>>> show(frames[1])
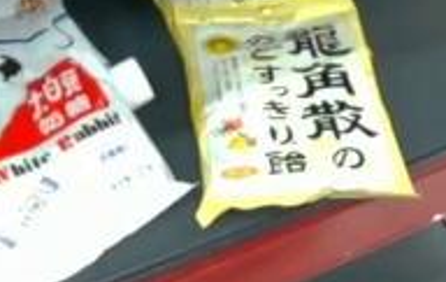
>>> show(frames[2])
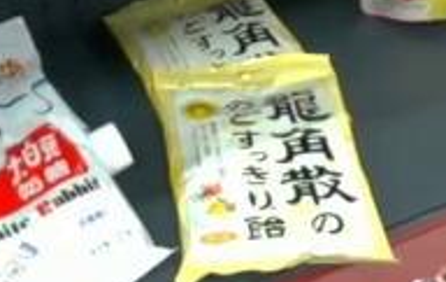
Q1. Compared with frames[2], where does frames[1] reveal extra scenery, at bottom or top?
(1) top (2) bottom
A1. (2)

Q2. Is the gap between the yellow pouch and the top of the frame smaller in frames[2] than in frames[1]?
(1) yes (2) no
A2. (2)

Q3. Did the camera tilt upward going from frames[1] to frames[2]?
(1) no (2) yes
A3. (2)

